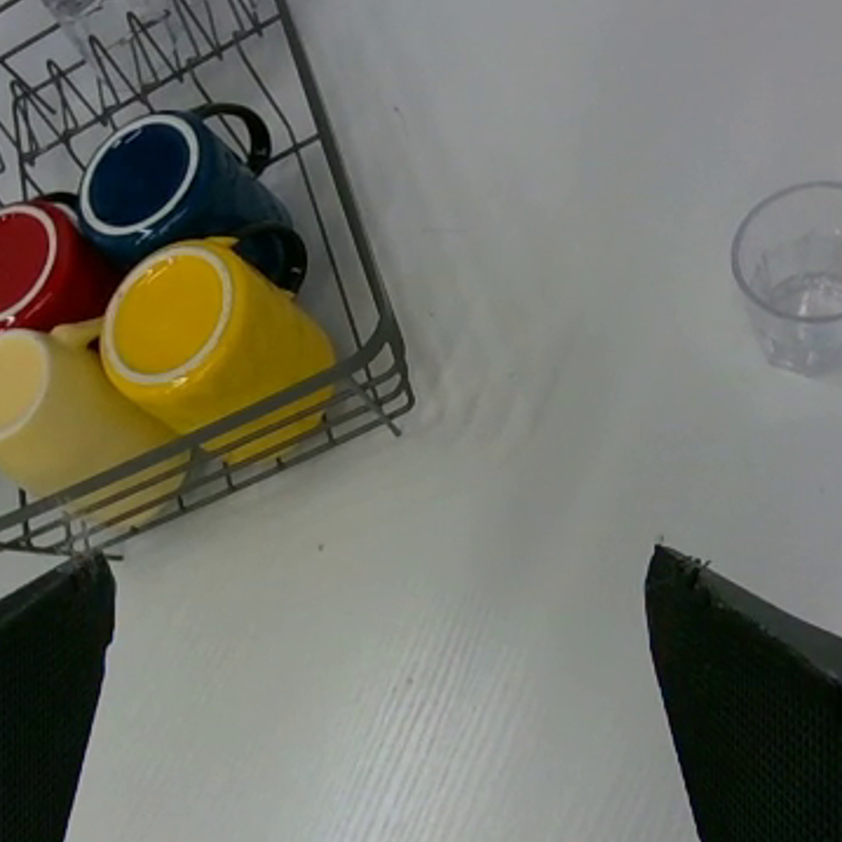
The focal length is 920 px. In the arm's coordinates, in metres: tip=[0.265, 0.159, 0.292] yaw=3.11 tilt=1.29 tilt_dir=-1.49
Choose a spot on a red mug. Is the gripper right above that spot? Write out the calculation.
Red mug: at (24, 273)
Going straight down, the gripper lands at: (615, 732)
Error right in the image ≈ -0.254 m
Error up in the image ≈ 0.220 m
Image right, in the arm's axes = (cos(yaw), sin(yaw)) = (cos(3.11), sin(3.11)) = (-1.000, 0.032)
Image up, in the arm's axes = (-sin(yaw), cos(yaw)) = (-0.032, -1.000)
Move = error right × image right + error up × image up = -0.254 × (-1.000, 0.032) + 0.220 × (-0.032, -1.000) = (0.247, -0.228) m
Goal = tip + move = (0.265, 0.159) + (0.247, -0.228) = (0.512, -0.069) m
Distance to move = √(0.247² + (-0.228)²) = 0.336 m
Lined up (within 0.02 m)? 0.336 ≥ 0.02, so no
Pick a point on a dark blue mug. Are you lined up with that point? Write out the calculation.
Dark blue mug: at (165, 184)
Going straight down, the gripper lands at: (615, 732)
Error right in the image ≈ -0.176 m
Error up in the image ≈ 0.255 m
Image right, in the arm's axes = (cos(yaw), sin(yaw)) = (cos(3.11), sin(3.11)) = (-1.000, 0.032)
Image up, in the arm's axes = (-sin(yaw), cos(yaw)) = (-0.032, -1.000)
Move = error right × image right + error up × image up = -0.176 × (-1.000, 0.032) + 0.255 × (-0.032, -1.000) = (0.168, -0.261) m
Goal = tip + move = (0.265, 0.159) + (0.168, -0.261) = (0.433, -0.102) m
Distance to move = √(0.168² + (-0.261)²) = 0.310 m
Lined up (within 0.02 m)? 0.310 ≥ 0.02, so no
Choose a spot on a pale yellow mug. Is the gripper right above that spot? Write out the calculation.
Pale yellow mug: at (41, 409)
Going straight down, the gripper lands at: (615, 732)
Error right in the image ≈ -0.218 m
Error up in the image ≈ 0.133 m
Image right, in the arm's axes = (cos(yaw), sin(yaw)) = (cos(3.11), sin(3.11)) = (-1.000, 0.032)
Image up, in the arm's axes = (-sin(yaw), cos(yaw)) = (-0.032, -1.000)
Move = error right × image right + error up × image up = -0.218 × (-1.000, 0.032) + 0.133 × (-0.032, -1.000) = (0.214, -0.140) m
Goal = tip + move = (0.265, 0.159) + (0.214, -0.140) = (0.479, 0.019) m
Distance to move = √(0.214² + (-0.140)²) = 0.256 m
Lined up (within 0.02 m)? 0.256 ≥ 0.02, so no
